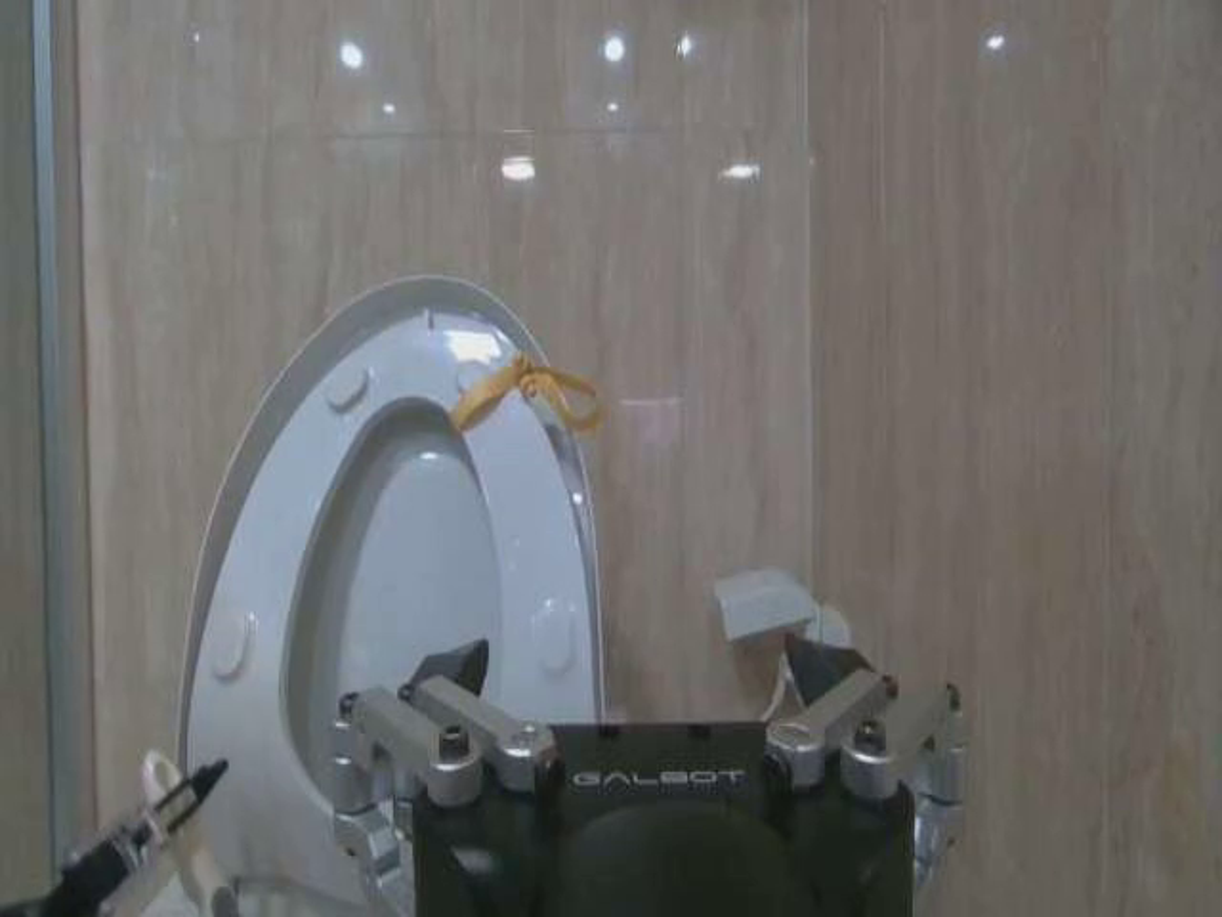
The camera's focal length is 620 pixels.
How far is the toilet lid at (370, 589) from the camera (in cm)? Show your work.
Physical size ≈ 39.0 cm
Edges: (195, 589), (596, 589)
Apparent size = 596 - 195 = 401 px
Distance = focal length × physical size / apparent size = 620 × 39.0 / 401 = 60.3 cm
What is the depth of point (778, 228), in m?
0.906
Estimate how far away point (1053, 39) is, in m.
0.398
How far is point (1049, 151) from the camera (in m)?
0.400
